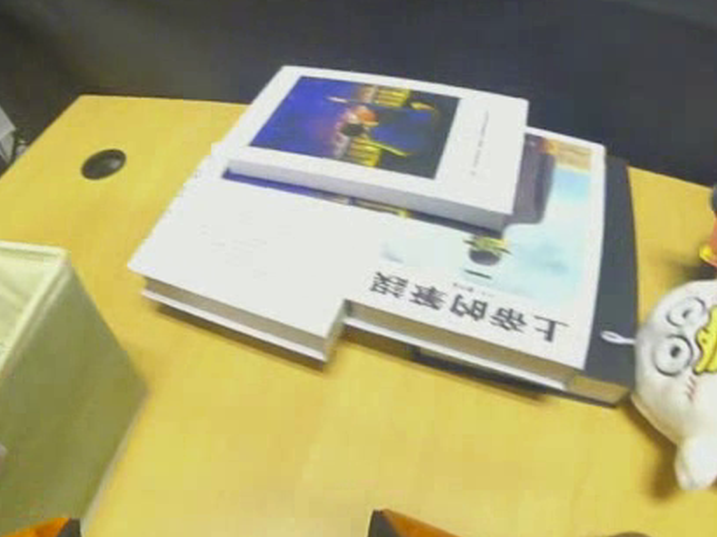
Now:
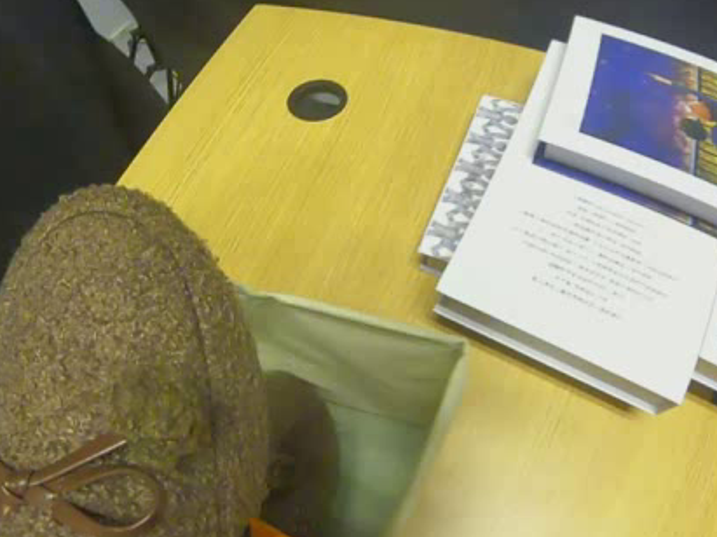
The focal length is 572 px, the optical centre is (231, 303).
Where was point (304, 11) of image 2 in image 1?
[113, 98]
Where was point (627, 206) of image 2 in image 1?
[293, 199]
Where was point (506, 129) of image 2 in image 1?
[213, 160]
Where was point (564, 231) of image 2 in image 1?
[231, 221]
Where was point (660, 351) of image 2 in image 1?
[304, 298]
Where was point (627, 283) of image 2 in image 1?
[279, 251]
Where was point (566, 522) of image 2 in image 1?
[257, 469]
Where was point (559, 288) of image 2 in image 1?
[216, 260]
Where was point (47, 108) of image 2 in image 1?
out of view
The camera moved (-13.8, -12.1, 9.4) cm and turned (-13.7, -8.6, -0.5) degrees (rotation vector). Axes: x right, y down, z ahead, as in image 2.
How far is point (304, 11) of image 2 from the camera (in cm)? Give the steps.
Same point in image 1: (113, 98)
Lens distortion: too large to triangulate
Depth by eye ~ 59.1 cm
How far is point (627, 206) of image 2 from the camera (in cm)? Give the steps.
Same point in image 1: (293, 199)
Lens distortion: too large to triangulate
Depth by eye ~ 29.5 cm
